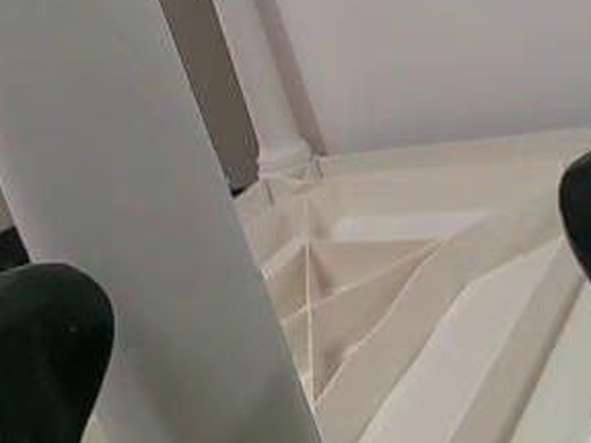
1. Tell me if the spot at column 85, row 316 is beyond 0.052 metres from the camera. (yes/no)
yes
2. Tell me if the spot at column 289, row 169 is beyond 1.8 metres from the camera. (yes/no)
no
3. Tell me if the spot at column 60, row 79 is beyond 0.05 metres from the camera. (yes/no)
yes
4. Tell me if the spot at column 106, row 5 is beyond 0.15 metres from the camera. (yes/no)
no
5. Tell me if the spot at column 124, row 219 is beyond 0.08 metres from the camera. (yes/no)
yes
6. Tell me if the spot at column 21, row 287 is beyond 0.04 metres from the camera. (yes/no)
yes
